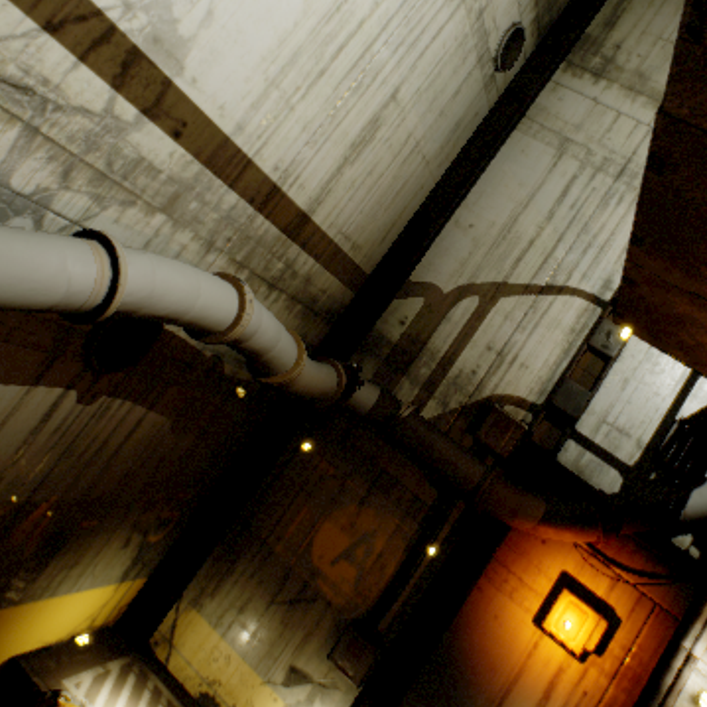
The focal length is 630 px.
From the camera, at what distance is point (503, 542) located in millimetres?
8954

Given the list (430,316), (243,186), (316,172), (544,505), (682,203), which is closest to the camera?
(682,203)

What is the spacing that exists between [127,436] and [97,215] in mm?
3077

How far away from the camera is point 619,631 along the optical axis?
8.29 m

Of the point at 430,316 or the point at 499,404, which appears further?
the point at 430,316

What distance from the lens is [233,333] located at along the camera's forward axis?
18.8 feet

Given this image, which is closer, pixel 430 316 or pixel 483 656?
pixel 483 656

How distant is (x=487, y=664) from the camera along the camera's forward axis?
8770 millimetres

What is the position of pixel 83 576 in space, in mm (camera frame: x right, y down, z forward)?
(-3250, 2647, 8924)

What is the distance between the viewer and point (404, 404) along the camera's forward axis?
8.99 meters

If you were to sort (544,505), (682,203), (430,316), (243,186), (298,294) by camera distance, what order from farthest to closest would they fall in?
(430,316), (298,294), (544,505), (243,186), (682,203)

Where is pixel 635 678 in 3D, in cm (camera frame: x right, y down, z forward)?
(356, 399, 815)

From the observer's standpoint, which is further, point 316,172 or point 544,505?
point 544,505

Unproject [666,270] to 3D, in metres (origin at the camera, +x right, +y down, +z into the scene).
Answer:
(2.15, -0.57, 4.04)

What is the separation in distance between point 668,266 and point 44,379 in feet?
17.9

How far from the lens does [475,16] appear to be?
7.96m

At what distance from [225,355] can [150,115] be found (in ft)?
11.9

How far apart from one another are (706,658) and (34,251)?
6.26 metres

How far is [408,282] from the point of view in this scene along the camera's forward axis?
33.2 ft

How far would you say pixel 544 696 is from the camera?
8.48 meters

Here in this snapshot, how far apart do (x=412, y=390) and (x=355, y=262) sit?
214cm

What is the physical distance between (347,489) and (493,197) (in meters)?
5.07

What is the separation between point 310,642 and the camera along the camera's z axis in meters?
9.62
